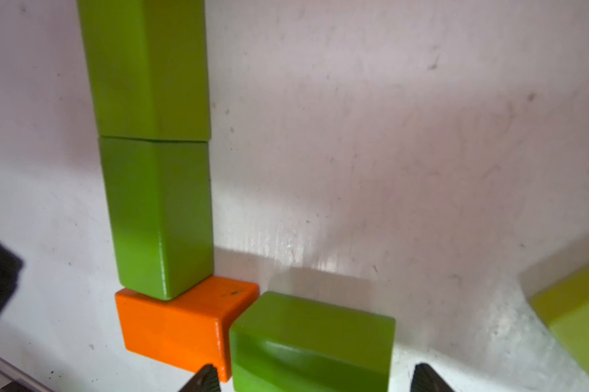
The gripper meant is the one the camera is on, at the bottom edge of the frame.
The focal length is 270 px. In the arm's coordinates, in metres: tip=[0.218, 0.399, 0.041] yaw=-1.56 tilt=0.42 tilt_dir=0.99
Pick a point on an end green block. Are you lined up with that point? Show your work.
End green block: pixel (313, 340)
Where the gripper would land: (322, 377)
Error right in the image ≈ -0.006 m
Error up in the image ≈ 0.009 m
Image right, in the arm's axes = (cos(yaw), sin(yaw)) = (cos(-1.56), sin(-1.56)) = (0.011, -1.000)
Image up, in the arm's axes = (-sin(yaw), cos(yaw)) = (1.000, 0.011)
Move = error right × image right + error up × image up = -0.006 × (0.011, -1.000) + 0.009 × (1.000, 0.011) = (0.009, 0.006) m
Target = tip + move = (0.218, 0.399) + (0.009, 0.006) = (0.227, 0.405) m
Distance to move = √(0.009² + 0.006²) = 0.011 m
Lined up (within 0.02 m)? 0.011 < 0.02, so yes
